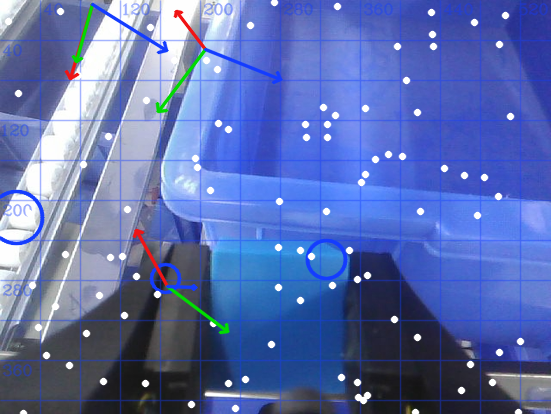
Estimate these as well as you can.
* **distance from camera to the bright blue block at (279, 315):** 10.1 centimeters
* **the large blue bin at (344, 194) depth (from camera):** 18.1 centimeters
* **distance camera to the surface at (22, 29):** 59.7 centimeters
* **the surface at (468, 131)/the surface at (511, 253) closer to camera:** the surface at (511, 253)
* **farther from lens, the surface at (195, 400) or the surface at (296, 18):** the surface at (296, 18)
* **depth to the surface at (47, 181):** 39.5 centimeters
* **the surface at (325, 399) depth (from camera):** 10.7 centimeters
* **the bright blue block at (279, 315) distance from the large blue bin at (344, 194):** 9.0 centimeters
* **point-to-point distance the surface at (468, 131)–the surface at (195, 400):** 44.0 centimeters
